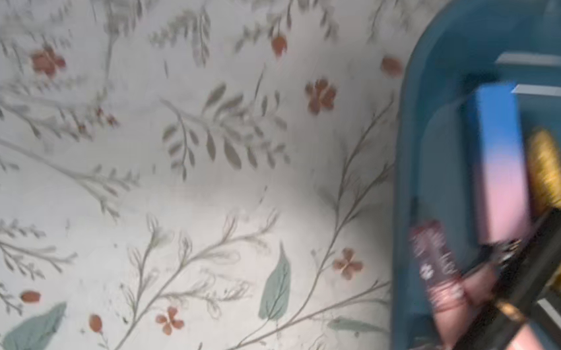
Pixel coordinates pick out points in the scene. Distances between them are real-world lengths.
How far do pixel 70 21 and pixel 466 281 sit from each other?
0.222m

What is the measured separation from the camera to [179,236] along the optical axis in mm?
227

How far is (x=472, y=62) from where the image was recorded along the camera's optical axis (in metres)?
0.204

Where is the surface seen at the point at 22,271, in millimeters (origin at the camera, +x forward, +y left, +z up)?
(233, 115, -44)

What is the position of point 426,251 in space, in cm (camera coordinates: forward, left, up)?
(19.9, -6.9, -3.4)

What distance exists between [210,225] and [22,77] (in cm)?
10.8

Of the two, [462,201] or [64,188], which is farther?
[64,188]

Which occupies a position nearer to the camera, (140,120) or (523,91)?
(523,91)

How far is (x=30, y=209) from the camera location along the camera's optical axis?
238 millimetres

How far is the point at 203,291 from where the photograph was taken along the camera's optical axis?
0.221 m

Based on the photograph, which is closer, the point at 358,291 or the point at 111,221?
the point at 358,291

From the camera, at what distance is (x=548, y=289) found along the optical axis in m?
0.180

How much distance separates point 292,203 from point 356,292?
52 mm

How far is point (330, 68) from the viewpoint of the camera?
23.2 centimetres

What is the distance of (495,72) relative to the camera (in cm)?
21.1

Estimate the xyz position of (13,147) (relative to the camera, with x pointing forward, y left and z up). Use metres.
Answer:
(0.244, 0.119, 0.009)

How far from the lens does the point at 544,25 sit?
17.7 cm

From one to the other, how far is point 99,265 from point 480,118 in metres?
0.189

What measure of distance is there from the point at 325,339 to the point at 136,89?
0.476 feet

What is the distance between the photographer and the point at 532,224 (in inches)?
7.21

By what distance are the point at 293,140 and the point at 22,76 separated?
128 mm
